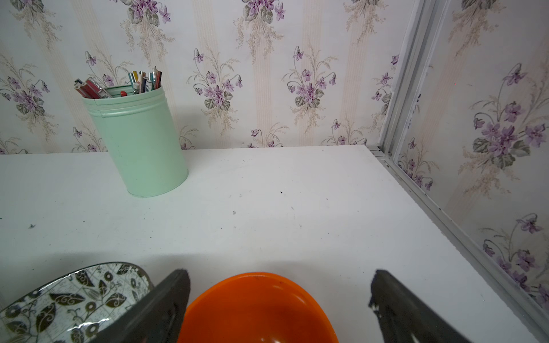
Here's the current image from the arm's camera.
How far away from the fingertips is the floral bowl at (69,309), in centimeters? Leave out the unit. 18.6
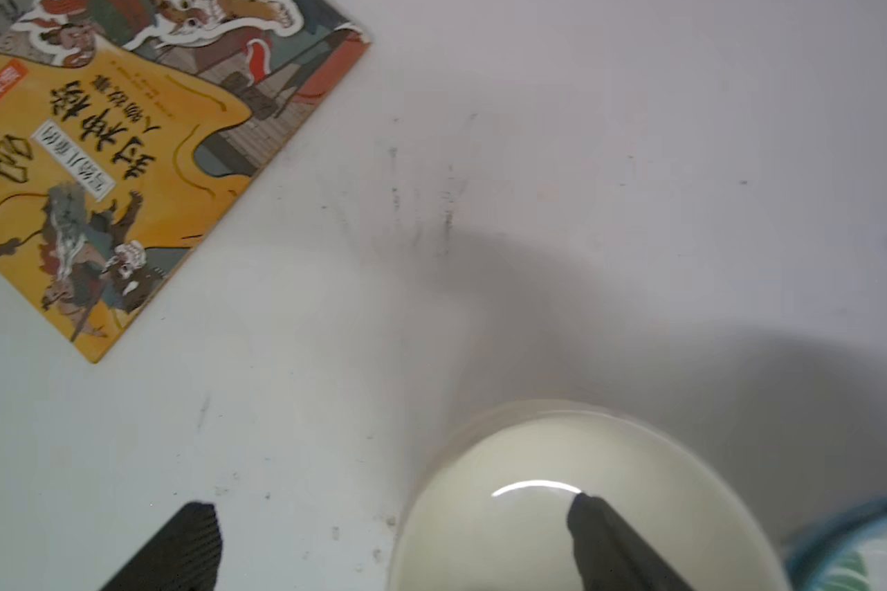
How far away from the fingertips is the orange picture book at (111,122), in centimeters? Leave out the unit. 26.9
